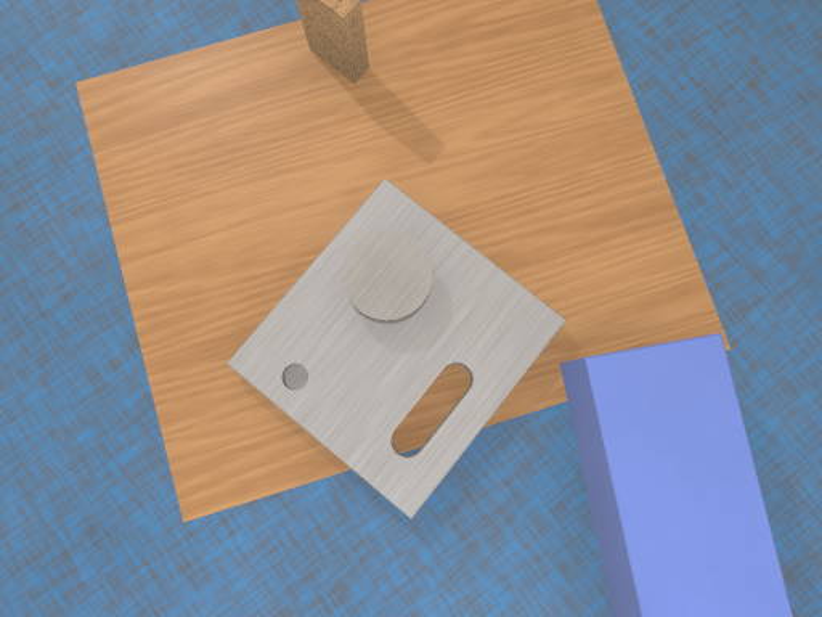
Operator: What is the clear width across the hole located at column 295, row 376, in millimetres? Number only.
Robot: 12
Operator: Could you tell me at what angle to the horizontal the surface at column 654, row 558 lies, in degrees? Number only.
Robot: 0
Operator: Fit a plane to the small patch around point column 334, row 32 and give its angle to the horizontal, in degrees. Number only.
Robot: 90
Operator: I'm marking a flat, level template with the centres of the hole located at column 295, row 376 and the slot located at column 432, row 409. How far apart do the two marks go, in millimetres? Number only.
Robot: 65
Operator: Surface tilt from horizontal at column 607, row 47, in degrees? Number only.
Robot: 2
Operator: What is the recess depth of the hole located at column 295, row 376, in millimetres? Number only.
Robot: 7
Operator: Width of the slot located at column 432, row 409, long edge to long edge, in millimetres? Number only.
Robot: 15
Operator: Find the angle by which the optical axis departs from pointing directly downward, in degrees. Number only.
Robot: 8
